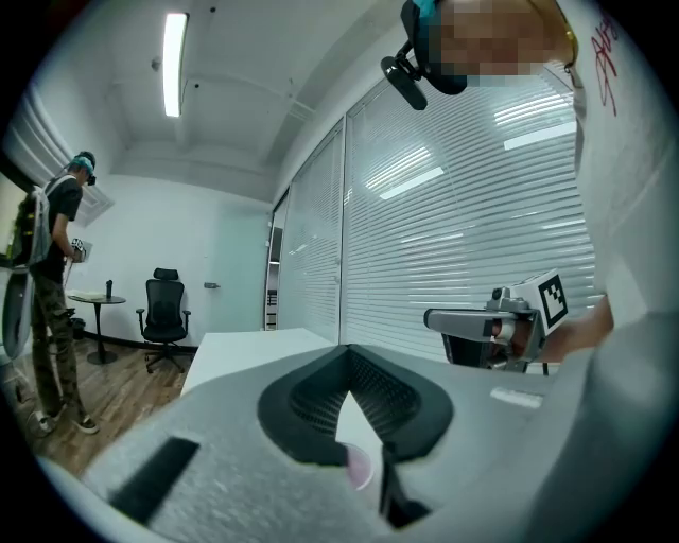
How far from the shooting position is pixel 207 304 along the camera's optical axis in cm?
190.6

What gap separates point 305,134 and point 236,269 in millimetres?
2299

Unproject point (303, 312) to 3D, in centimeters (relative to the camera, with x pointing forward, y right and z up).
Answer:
(112.9, -30.7, -32.5)

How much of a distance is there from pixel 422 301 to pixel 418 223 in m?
0.281

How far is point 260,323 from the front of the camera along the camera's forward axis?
93.19 inches

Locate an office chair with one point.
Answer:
(163, 308)

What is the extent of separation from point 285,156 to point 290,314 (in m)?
2.924

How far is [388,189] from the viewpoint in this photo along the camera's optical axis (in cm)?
66.2

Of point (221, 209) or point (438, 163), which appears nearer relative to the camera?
point (438, 163)

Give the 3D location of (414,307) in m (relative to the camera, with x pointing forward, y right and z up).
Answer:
(0.525, 0.238, -0.136)

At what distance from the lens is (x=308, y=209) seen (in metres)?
1.313

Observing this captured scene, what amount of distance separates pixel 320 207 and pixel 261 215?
78.95 inches

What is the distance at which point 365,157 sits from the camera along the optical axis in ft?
2.642

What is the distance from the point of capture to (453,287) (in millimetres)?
431

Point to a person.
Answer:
(49, 285)

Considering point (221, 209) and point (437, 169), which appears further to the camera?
point (221, 209)

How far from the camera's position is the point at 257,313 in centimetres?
236.0

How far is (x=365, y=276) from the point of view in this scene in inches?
28.30
